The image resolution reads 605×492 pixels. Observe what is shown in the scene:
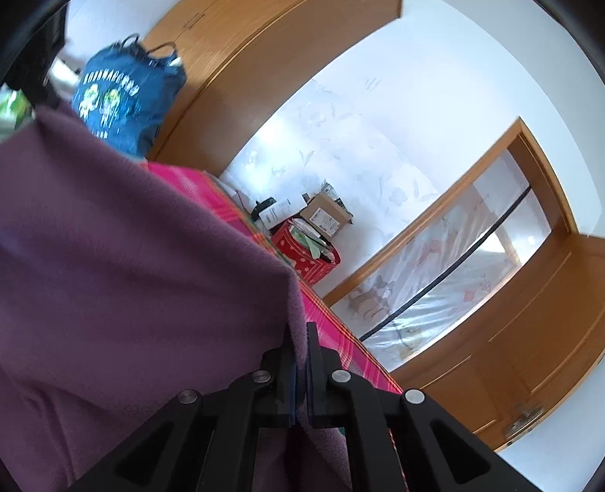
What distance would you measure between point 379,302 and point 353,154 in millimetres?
950

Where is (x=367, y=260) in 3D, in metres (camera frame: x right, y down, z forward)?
(0.336, 0.074, 1.201)

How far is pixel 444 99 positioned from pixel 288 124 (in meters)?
0.882

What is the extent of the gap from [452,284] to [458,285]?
0.054 meters

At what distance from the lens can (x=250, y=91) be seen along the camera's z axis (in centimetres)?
90.2

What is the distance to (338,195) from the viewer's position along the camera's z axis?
1186 mm

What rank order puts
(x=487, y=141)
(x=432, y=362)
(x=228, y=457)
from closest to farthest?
(x=228, y=457), (x=487, y=141), (x=432, y=362)

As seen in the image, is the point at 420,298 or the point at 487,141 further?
the point at 420,298

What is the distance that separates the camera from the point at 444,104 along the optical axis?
37.01 inches

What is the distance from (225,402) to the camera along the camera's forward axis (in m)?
0.056

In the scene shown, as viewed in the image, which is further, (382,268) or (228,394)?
(382,268)

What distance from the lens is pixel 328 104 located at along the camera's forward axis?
1113 millimetres

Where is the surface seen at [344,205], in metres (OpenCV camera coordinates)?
(0.212, -0.209, 1.187)

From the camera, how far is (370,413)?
5.3 cm

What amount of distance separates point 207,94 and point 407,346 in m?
1.878

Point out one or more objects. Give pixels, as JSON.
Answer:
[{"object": "purple fleece garment", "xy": [121, 273]}]

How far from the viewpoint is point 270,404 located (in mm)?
62

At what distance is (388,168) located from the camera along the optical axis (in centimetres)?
109.6
